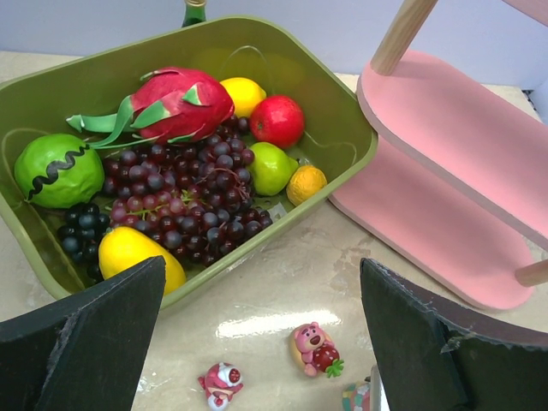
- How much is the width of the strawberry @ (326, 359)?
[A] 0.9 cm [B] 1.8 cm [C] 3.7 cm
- [C] 3.7 cm
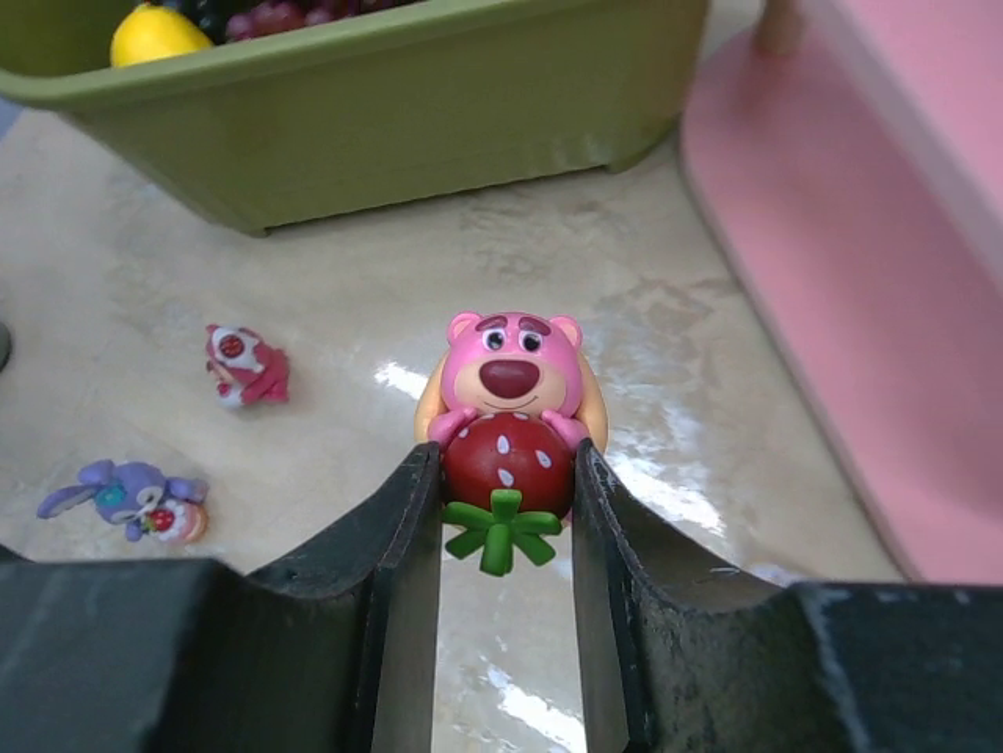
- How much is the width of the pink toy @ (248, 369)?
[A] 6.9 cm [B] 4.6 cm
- [B] 4.6 cm
